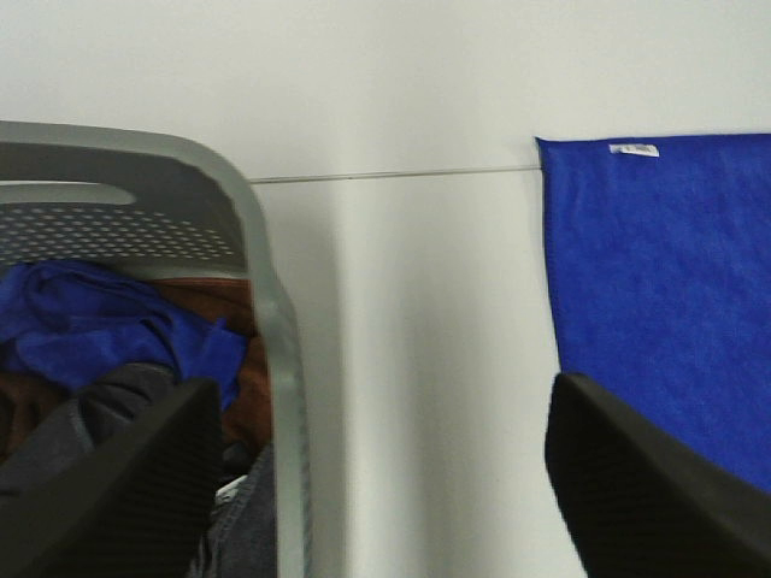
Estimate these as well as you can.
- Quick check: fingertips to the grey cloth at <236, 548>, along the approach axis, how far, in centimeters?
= 14.1
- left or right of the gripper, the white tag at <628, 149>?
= right
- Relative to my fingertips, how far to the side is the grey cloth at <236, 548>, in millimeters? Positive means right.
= -75
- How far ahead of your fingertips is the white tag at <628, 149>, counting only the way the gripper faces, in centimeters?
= 34.3
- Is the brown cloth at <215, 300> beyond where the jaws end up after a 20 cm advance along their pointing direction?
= yes
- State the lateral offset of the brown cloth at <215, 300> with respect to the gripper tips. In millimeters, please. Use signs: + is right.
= -107
